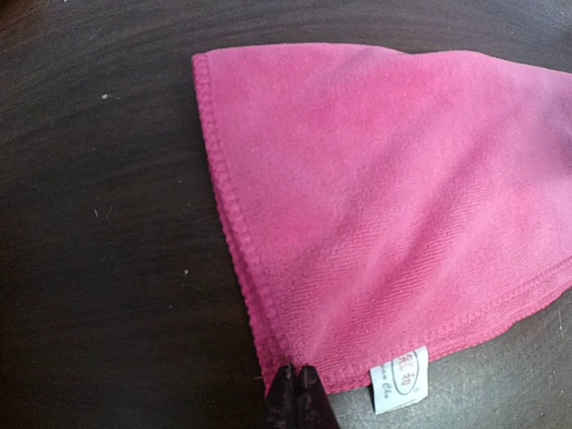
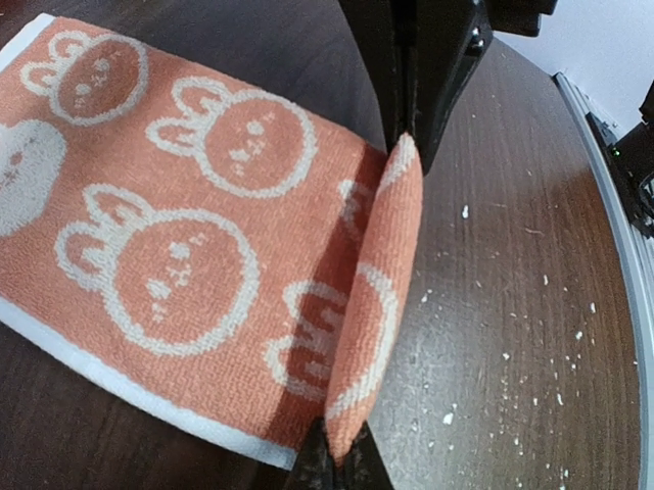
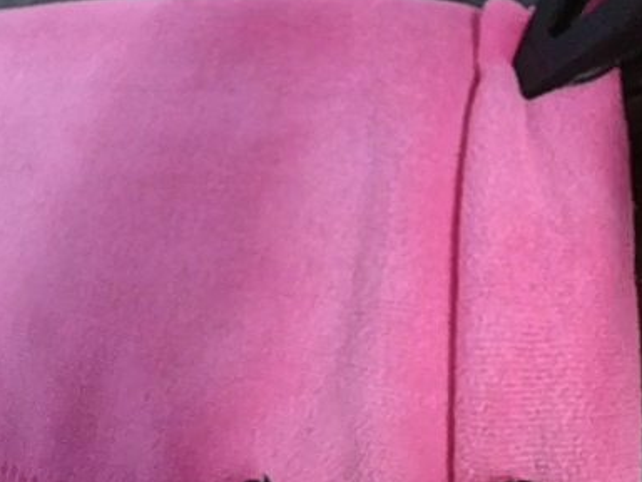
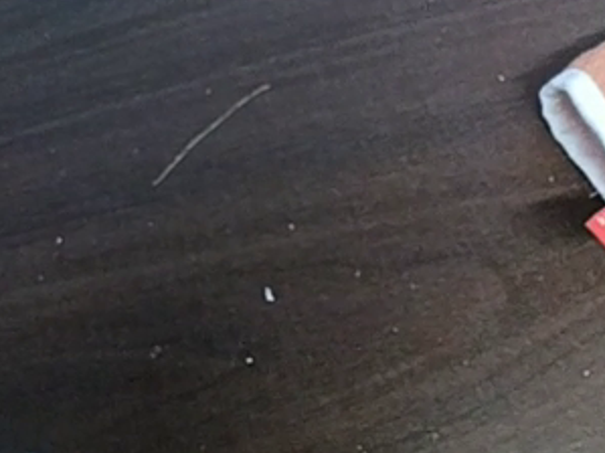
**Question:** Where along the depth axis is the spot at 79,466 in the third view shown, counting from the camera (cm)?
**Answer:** about 11.7 centimetres

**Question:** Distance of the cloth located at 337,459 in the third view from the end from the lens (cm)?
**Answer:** about 7.2 centimetres

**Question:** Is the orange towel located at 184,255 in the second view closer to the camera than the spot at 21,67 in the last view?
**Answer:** yes

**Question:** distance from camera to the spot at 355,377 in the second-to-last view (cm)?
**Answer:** about 10.9 centimetres

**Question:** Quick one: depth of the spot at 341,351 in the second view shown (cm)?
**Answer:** about 9.0 centimetres

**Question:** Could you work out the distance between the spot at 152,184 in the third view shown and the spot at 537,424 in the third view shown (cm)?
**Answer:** about 10.8 centimetres

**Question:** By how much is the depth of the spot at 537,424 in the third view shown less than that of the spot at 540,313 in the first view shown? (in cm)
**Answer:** 2.4 centimetres

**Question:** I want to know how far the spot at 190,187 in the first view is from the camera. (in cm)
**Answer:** about 10.9 centimetres

